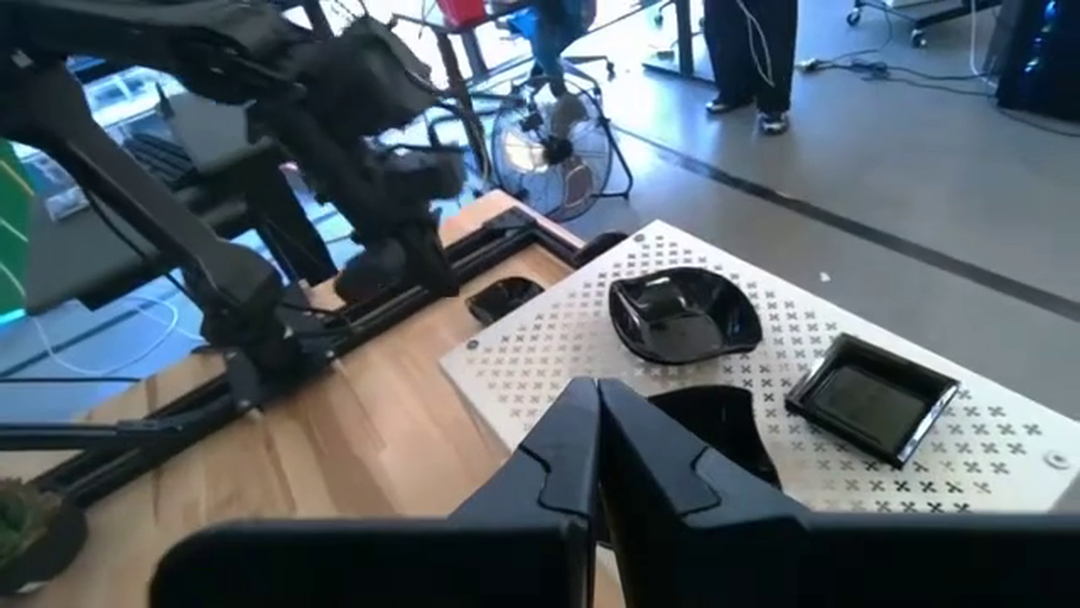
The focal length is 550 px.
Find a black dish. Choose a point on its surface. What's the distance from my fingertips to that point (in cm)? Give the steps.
Where the fingertips would meet: at (604, 398), depth ≈ 10.9 cm
Black dish: at (684, 318), depth ≈ 37.0 cm
Forward = object depth - fingertip depth = 37.0 - 10.9 = 26.1 cm
Right of the fingertips ≈ 7.9 cm
Down from the fingertips ≈ -1.0 cm
Straight-line distance = sqrt(forward^2 + right^2 + down^2) = sqrt(26.1^2 + 7.9^2 + (-1.0)^2) = 27.3 cm
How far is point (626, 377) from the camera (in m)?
0.365
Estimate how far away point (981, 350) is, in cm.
148.1
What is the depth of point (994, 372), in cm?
142.3
